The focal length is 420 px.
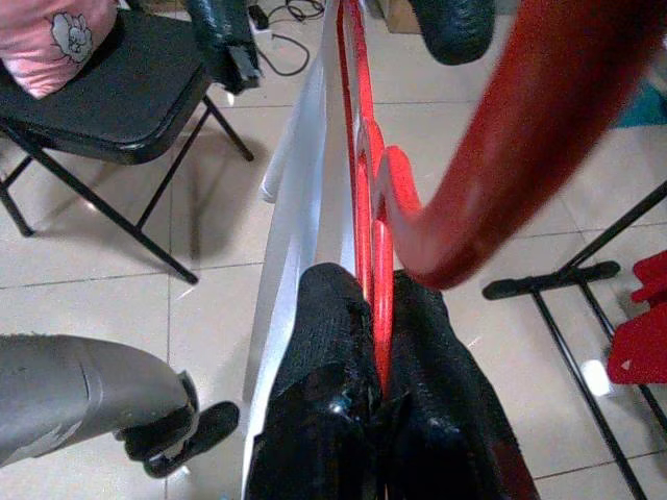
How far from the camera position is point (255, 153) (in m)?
1.18

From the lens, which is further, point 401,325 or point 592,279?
point 592,279

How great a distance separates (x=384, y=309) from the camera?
74 mm

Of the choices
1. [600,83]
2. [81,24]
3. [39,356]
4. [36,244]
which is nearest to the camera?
[600,83]

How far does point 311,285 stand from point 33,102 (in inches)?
33.61

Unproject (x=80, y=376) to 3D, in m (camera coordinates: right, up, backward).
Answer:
(-0.213, -0.109, -0.350)

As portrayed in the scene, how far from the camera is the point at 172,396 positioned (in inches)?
18.82

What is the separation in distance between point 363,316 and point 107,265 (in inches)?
41.37

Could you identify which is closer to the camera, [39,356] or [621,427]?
[39,356]

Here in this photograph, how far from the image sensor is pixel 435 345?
0.220 feet

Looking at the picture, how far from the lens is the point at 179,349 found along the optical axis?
0.88 meters

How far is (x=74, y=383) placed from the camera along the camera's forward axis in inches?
13.40

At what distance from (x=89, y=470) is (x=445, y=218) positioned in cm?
94.6

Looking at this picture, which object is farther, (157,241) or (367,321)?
(157,241)

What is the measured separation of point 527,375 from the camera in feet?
2.98

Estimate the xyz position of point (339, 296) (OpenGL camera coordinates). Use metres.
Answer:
(0.001, -0.009, -0.074)

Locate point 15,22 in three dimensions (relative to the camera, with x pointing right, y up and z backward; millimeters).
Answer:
(-501, 352, -659)

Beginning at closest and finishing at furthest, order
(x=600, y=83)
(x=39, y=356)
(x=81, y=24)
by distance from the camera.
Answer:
(x=600, y=83), (x=39, y=356), (x=81, y=24)

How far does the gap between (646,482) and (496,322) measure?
400 mm

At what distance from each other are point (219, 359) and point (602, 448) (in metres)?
0.81

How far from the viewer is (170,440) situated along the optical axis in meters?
0.49

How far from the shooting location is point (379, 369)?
0.222 ft

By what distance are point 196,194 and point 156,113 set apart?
1.249 feet
